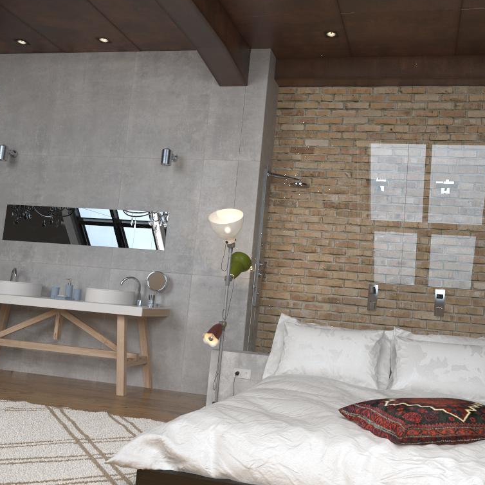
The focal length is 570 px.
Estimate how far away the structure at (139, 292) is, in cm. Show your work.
Edge pixels: (121, 281), (141, 305)
Actual size: about 29.7 cm
Apparent size = sqrt((141 - 121)^2 + (305 - 281)^2) = 31 px
Distance from the camera = focal length * actual size / apparent size = 570 * 29.7 / 31 = 546.1 cm
